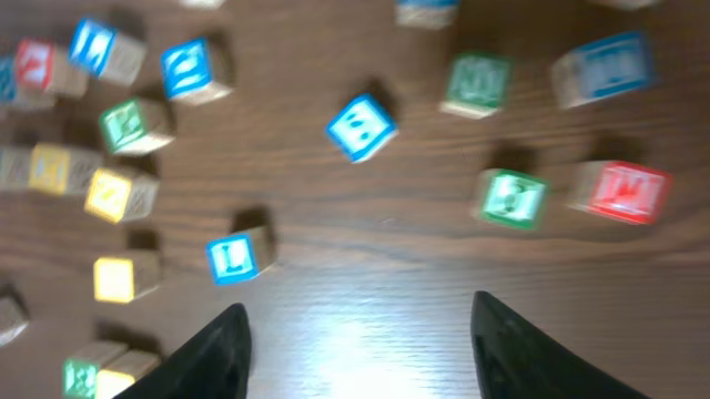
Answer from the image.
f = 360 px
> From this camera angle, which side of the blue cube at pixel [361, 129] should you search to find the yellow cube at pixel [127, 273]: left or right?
Left
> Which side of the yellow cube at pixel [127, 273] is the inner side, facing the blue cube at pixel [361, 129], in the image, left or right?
Right
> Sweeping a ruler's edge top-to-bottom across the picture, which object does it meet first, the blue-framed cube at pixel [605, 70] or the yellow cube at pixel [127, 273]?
The blue-framed cube
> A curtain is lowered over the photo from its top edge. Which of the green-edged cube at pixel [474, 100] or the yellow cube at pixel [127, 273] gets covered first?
The green-edged cube
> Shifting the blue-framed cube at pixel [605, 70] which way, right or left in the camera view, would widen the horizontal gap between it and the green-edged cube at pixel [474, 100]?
Right
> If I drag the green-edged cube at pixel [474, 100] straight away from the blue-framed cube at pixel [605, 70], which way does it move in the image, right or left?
Left
